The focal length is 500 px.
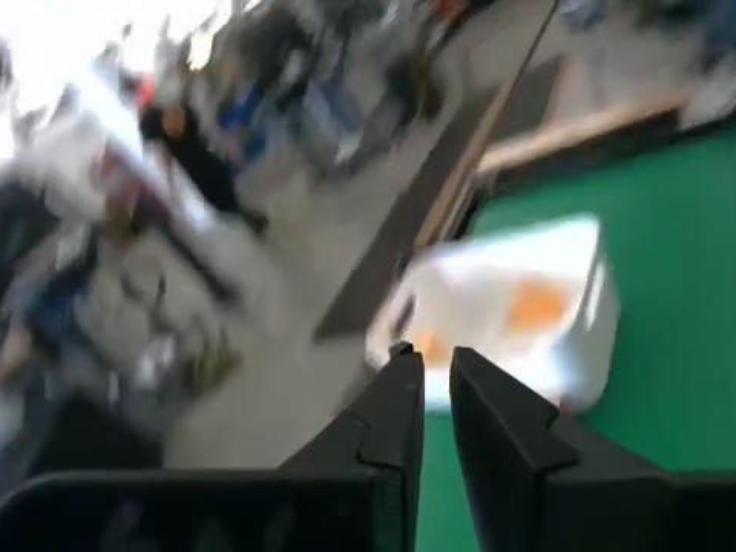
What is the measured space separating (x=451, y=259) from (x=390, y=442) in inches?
18.83

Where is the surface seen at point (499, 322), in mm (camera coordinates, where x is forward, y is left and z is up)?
(513, -138, -49)

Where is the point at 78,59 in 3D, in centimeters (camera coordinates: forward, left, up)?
(380.3, 215.6, 162.2)

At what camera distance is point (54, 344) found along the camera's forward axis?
3.181m

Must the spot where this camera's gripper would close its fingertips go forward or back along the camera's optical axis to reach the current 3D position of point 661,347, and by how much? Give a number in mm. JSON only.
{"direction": "forward", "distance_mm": 263}

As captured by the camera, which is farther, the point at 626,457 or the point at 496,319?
the point at 496,319

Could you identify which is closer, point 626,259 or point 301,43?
point 626,259

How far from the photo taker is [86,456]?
2475 millimetres

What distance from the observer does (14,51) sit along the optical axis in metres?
3.609

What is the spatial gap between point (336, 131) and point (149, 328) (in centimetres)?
234.9

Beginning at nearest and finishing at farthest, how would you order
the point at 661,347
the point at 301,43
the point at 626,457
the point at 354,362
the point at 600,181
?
1. the point at 626,457
2. the point at 661,347
3. the point at 600,181
4. the point at 354,362
5. the point at 301,43

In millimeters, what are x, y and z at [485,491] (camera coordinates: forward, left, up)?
(76, -18, -34)

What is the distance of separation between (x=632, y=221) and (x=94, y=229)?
3.744 m

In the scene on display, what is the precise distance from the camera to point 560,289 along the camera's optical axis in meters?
0.478

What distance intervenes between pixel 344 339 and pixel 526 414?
249.6 cm

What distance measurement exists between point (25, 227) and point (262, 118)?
2.017m

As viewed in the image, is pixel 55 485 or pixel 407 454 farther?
pixel 407 454

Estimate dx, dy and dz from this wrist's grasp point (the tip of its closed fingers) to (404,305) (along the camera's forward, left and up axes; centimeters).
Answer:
(39.8, -2.2, -1.1)

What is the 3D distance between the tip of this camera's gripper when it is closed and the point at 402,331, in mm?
389

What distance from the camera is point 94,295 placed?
11.197 ft

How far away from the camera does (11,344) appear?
9.976 feet

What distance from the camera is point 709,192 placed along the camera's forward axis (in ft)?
1.545

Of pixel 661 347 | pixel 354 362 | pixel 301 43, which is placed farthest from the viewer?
pixel 301 43

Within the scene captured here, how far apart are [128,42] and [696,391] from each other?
457.7cm

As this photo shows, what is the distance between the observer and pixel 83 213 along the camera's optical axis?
3523 mm

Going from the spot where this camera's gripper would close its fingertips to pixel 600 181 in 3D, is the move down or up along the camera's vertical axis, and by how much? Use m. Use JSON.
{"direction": "up", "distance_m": 0.136}

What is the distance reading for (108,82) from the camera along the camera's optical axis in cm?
389.4
